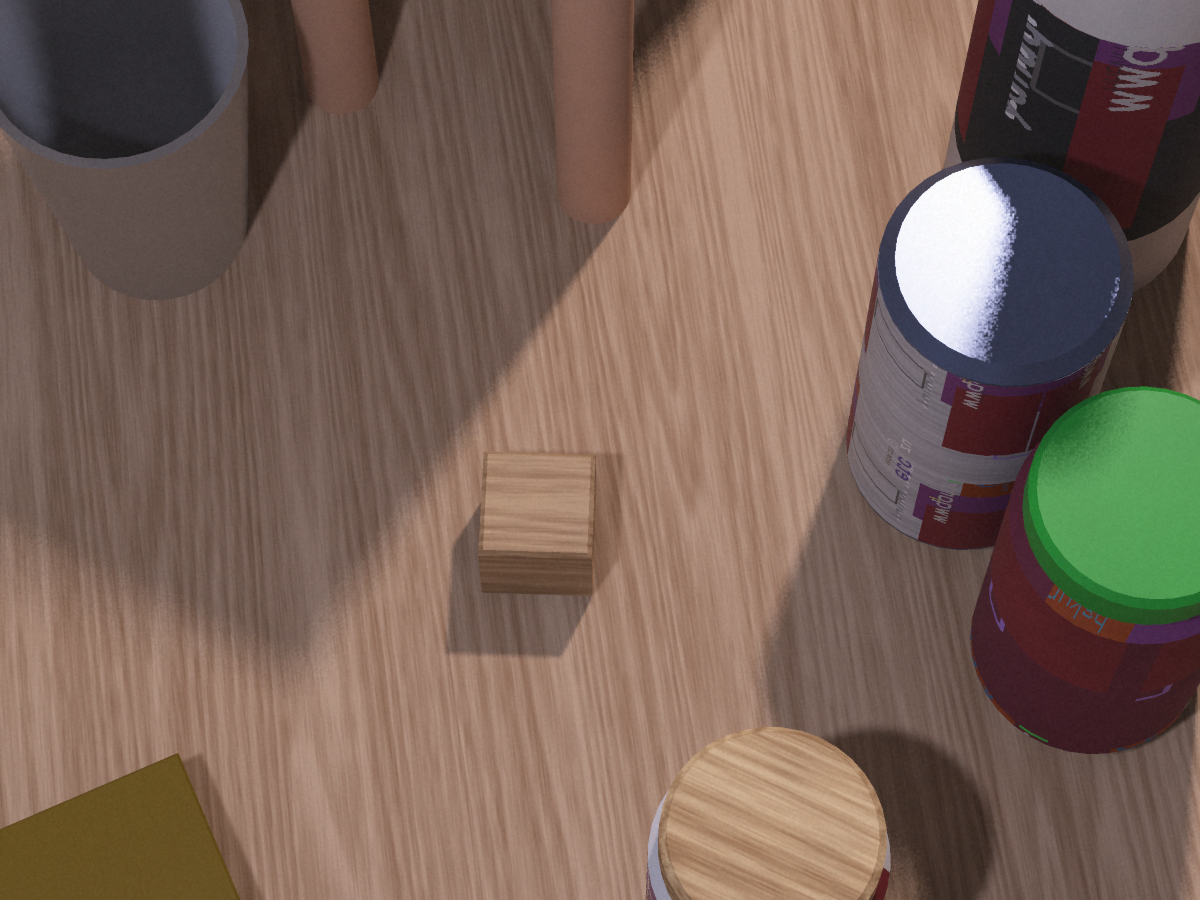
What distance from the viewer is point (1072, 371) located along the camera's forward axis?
782mm

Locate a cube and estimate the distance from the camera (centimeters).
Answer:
[537, 523], 85.9 centimeters

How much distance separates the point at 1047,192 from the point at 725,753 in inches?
6.68

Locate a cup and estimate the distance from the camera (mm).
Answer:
(127,108), 917 mm

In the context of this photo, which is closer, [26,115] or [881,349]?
[881,349]

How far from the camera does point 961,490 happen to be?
2.773 ft

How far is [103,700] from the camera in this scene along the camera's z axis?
0.87 m

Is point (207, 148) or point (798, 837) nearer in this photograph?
point (798, 837)

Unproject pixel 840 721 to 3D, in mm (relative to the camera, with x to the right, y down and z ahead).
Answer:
(68, 77, 869)

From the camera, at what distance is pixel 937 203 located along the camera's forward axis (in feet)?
2.61

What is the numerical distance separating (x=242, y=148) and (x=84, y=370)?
9.0cm

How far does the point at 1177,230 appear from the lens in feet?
2.96

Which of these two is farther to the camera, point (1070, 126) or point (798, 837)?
point (1070, 126)

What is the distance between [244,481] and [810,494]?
0.543 feet

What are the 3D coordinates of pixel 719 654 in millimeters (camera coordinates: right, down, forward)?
(34, 58, 877)

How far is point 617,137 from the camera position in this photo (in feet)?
2.91

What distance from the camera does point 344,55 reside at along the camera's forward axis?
91.6cm

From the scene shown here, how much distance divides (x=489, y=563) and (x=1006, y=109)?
19.1cm

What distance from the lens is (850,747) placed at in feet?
2.84
